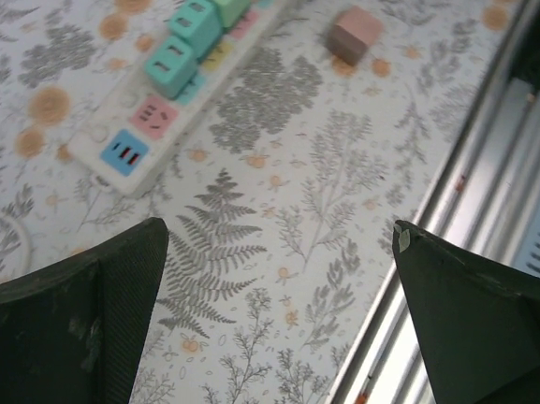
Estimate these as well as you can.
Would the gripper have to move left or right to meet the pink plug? Right
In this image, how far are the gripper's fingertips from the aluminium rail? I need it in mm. 322 mm
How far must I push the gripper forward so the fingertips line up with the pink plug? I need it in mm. 263 mm
